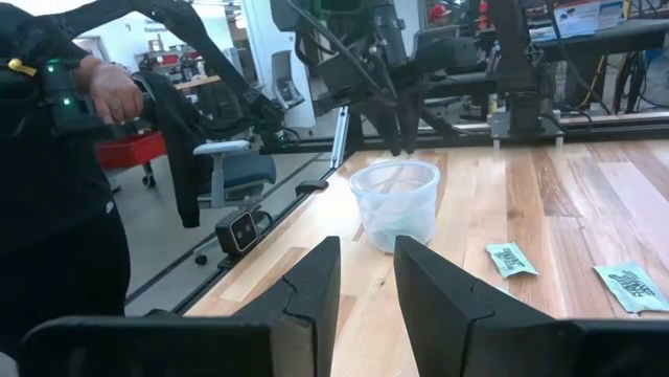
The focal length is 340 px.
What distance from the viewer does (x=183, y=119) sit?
5.233 feet

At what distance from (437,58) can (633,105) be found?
1.750m

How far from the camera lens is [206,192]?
1775 mm

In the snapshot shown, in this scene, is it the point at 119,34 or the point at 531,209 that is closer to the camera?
the point at 531,209

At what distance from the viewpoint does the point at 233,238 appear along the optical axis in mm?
432

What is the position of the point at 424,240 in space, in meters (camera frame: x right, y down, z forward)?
(0.107, 0.060, 0.404)

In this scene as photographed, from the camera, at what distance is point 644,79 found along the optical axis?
1.483m

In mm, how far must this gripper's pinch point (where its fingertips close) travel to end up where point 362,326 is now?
224

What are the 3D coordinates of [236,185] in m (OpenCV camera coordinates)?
(-0.499, -0.021, 1.733)

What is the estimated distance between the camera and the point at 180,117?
1.563 metres

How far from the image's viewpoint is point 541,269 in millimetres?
333

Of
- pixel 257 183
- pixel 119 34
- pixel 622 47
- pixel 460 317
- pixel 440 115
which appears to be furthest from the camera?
pixel 119 34

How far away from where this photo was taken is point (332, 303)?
8.3 cm

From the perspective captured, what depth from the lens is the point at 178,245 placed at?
2283mm

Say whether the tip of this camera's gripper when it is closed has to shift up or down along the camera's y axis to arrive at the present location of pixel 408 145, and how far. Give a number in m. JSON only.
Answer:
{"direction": "up", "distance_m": 0.069}

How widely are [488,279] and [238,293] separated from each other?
26.6 cm

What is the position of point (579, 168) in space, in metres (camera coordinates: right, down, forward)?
(0.388, -0.035, 0.533)

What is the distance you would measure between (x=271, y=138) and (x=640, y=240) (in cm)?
77.4

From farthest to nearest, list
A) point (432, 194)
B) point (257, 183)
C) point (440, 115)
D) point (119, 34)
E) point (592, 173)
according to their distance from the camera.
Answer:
point (119, 34)
point (257, 183)
point (440, 115)
point (592, 173)
point (432, 194)

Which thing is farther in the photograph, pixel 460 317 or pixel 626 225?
pixel 626 225

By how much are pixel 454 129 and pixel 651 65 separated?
4.634 feet

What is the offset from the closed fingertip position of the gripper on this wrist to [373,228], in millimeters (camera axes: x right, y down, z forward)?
(35, 26, 287)

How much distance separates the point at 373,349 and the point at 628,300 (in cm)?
21.7

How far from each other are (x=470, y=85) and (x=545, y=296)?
1031mm

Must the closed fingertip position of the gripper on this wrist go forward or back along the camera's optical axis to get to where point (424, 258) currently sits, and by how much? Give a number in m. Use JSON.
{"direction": "back", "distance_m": 0.022}

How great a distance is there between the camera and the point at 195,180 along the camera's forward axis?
5.650 ft

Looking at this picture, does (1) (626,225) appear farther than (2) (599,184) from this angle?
No
